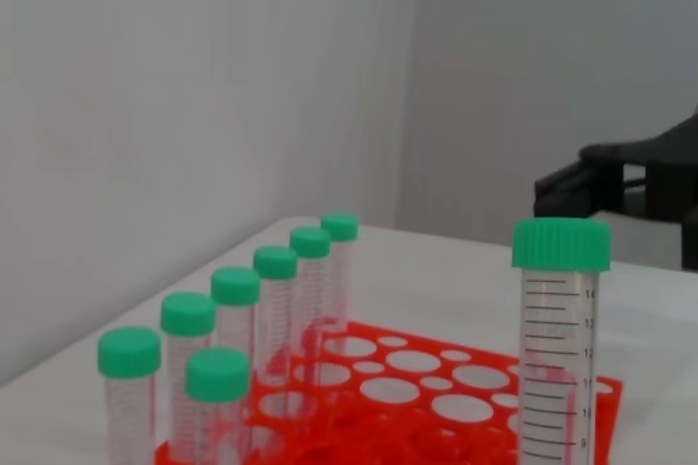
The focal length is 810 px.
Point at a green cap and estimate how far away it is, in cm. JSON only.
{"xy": [215, 372], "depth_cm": 26.5}
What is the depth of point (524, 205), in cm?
116.5
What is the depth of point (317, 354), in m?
0.42
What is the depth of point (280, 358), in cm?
39.1
